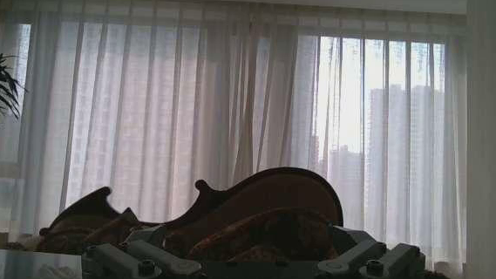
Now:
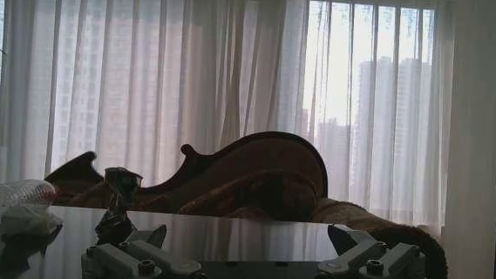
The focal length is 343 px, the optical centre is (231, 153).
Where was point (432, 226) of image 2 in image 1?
[453, 263]
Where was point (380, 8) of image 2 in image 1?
[390, 43]
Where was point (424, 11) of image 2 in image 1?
[435, 46]
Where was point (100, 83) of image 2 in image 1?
[116, 117]
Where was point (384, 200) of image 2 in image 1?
[402, 236]
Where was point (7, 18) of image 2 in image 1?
[30, 58]
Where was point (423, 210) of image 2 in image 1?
[442, 246]
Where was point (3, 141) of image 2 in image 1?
[21, 174]
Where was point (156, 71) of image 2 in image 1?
[171, 105]
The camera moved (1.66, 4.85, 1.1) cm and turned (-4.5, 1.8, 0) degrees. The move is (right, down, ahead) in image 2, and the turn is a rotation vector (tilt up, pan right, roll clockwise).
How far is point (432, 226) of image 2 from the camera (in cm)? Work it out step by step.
Match in image 1: (453, 263)
Lens distortion: small
Corrected for the turn = (453, 263) rotated by (4.5, -1.8, 0) degrees = (434, 232)
Disparity in y = 232 - 226 = 6 px, too small to triangulate
Depth by eye ~ 257.3 cm
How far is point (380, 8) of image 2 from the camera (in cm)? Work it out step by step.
Match in image 1: (390, 43)
Lens distortion: small
Corrected for the turn = (390, 43) rotated by (4.5, -1.8, 0) degrees = (381, 14)
Disparity in y = 14 - 8 = 6 px, too small to triangulate
Depth by eye ~ 257.3 cm
